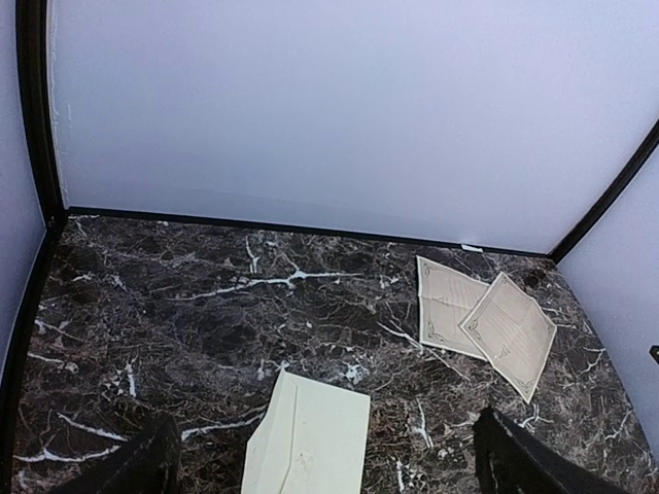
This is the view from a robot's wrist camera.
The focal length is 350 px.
What's the distance from my viewpoint to point (587, 227)? Tell me briefly.
I'd say 78.9 cm.

What's the distance from my viewpoint to point (360, 310)? Tell me briefly.
I'd say 50.2 cm.

What's the distance from my viewpoint to point (187, 418)? Tell me briefly.
I'd say 32.2 cm.

What's the distance from my viewpoint to point (538, 202)? Tell me briefly.
I'd say 69.9 cm.

